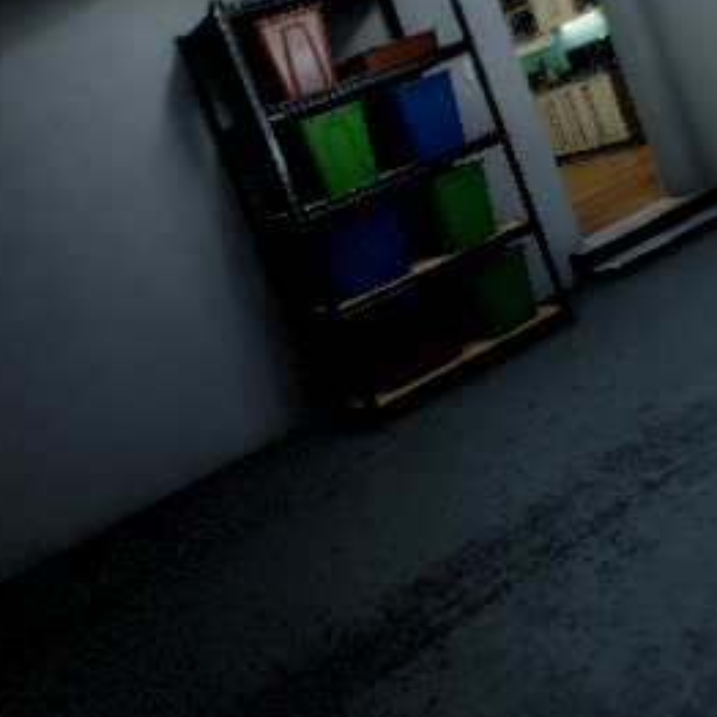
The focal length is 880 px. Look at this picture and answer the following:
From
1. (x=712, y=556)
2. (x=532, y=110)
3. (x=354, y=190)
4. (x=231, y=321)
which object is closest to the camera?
(x=712, y=556)

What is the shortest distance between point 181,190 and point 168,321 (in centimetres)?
63

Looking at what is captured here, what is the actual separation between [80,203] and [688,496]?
9.28 feet

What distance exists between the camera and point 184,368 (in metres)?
4.20

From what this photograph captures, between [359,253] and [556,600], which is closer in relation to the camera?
[556,600]

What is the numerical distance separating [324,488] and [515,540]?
110 cm

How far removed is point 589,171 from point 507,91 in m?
3.74

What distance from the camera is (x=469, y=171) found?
13.6ft

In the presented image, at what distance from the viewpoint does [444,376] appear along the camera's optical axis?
411 cm

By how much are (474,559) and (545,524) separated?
23 cm

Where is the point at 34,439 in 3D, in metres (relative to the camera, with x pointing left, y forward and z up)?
(1.44, 3.94, -0.33)

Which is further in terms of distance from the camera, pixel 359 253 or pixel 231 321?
pixel 231 321

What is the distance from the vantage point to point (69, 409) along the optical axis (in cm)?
399

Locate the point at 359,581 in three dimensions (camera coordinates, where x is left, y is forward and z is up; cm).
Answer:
(0, 274, -64)

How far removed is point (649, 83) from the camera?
5.36 m

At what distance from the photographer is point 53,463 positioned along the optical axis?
157 inches

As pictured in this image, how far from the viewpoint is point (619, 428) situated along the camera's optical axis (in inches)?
121

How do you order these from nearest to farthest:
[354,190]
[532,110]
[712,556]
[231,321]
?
[712,556] → [354,190] → [231,321] → [532,110]

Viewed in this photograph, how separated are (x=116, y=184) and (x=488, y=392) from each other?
1.95 metres

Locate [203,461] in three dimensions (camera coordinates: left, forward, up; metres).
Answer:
(0.74, 4.28, -0.46)

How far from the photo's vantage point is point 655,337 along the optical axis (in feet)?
12.4

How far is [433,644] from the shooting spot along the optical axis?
2298mm

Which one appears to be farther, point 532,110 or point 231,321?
point 532,110
